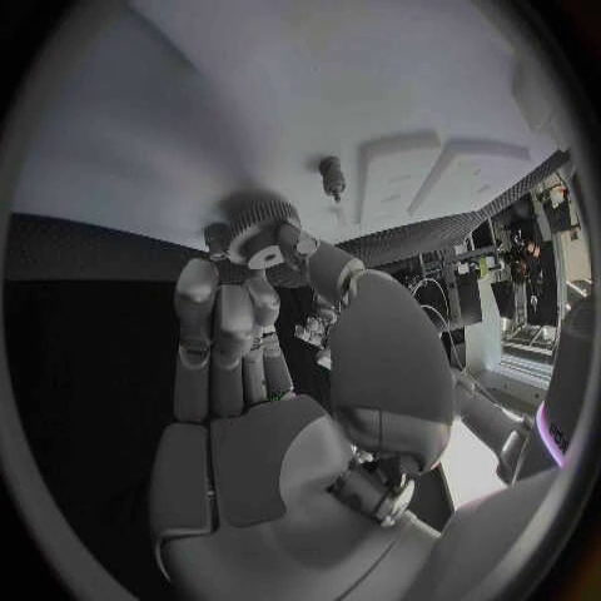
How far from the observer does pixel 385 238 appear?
0.936ft

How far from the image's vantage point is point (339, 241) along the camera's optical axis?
248mm

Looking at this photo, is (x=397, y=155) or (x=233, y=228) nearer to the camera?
(x=397, y=155)

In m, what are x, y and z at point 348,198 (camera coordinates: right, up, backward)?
(0.047, 0.071, -0.134)

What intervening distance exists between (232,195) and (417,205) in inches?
6.94

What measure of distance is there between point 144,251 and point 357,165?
0.194 m

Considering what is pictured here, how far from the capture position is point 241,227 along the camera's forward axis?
109 millimetres

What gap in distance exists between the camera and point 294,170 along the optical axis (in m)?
0.095

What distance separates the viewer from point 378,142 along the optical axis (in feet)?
0.248

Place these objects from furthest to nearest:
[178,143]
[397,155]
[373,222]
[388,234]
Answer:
[388,234]
[373,222]
[397,155]
[178,143]

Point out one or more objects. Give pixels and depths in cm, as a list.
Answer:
- small gear (259, 224): 11.1 cm

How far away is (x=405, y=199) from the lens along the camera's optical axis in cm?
13.2

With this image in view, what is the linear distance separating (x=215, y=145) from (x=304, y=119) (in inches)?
1.70

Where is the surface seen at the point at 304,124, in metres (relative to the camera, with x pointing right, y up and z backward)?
(0.005, 0.067, -0.064)

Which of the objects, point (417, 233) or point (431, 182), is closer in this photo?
point (431, 182)

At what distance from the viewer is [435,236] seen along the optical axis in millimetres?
309

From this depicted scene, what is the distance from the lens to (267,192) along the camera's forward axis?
10.8cm

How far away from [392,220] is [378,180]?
110 millimetres
